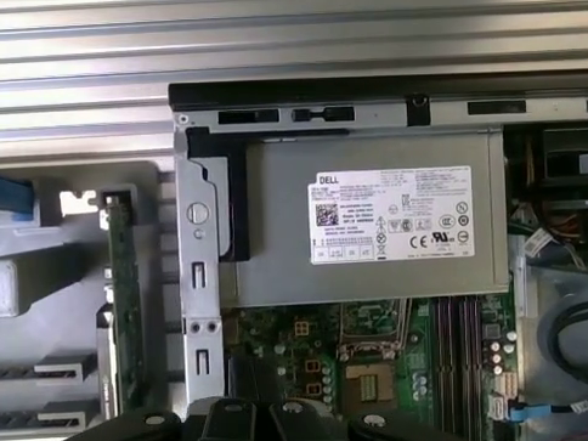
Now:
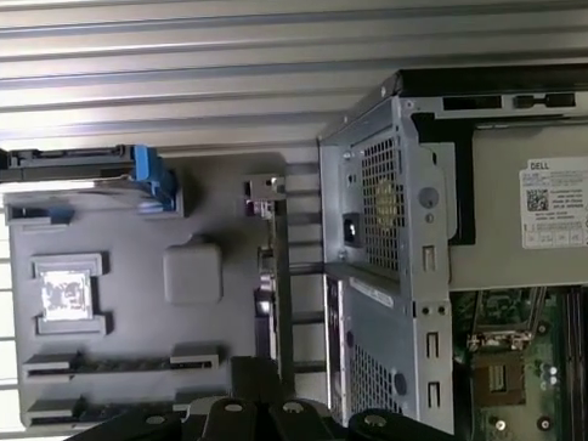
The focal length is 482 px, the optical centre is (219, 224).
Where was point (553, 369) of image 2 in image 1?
[423, 379]
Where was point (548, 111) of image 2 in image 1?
[328, 125]
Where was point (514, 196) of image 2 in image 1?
[303, 210]
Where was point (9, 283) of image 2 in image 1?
out of view
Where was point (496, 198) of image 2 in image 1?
[284, 213]
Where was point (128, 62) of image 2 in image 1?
[1, 71]
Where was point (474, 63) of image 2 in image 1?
[349, 71]
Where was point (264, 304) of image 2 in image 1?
[107, 314]
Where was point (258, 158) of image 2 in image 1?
[128, 167]
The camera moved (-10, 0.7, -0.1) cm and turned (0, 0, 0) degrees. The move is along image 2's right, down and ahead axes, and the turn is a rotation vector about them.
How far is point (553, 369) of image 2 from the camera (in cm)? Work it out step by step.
Same point in image 1: (423, 379)
Lens distortion: small
Without the rotation = (423, 379) rotated by (0, 0, 0) degrees = (423, 379)
Disparity in x = 423 - 553 = -130 px
Pixels from centre = 423 - 219 = 204 px
Depth = (focal length * move right - pixels from centre * move ahead) / disparity = (482 * (-10) - 204 * (-0.1)) / (-130) = (-4820 - (-20.4)) / (-130) = -4799.6 / (-130) = 36.9 cm
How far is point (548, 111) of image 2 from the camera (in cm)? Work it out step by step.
Same point in image 1: (328, 125)
Lens distortion: small
Without the rotation = (328, 125) rotated by (0, 0, 0) degrees = (328, 125)
Disparity in x = 328 - 548 = -220 px
Pixels from centre = 328 - 219 = 109 px
Depth = (focal length * move right - pixels from centre * move ahead) / disparity = (482 * (-10) - 109 * (-0.1)) / (-220) = (-4820 - (-10.9)) / (-220) = -4809.1 / (-220) = 21.9 cm
